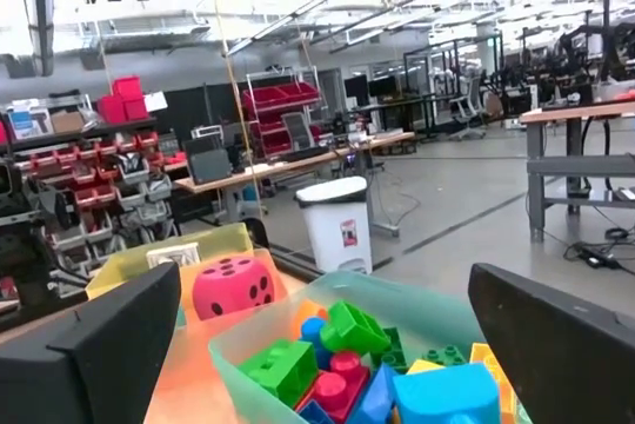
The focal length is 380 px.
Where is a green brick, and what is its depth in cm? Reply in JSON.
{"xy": [352, 331], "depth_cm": 31.9}
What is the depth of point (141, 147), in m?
2.184
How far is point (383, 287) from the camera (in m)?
0.400
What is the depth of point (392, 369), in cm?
31.0
